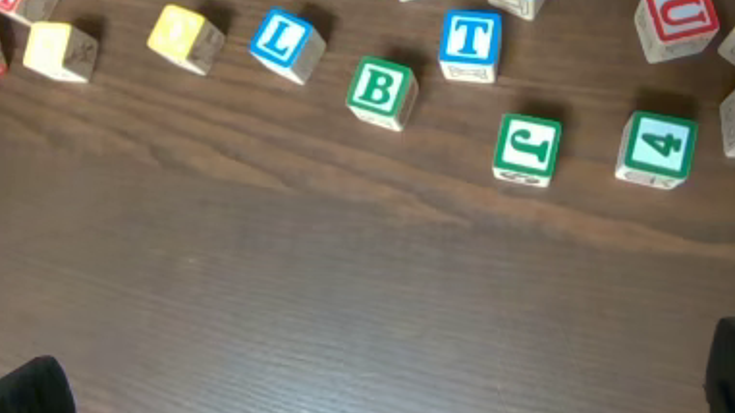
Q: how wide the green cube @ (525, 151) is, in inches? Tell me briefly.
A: The green cube @ (525, 151) is roughly 1.2 in across.
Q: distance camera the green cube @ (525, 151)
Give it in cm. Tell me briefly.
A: The green cube @ (525, 151) sits 31.9 cm from the camera.
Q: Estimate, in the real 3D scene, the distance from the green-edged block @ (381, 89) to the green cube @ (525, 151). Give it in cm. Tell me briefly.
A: The distance from the green-edged block @ (381, 89) to the green cube @ (525, 151) is 8.4 cm.
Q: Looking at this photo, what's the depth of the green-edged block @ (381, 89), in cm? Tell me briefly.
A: Along the camera's viewing axis, the green-edged block @ (381, 89) is 34.3 cm out.
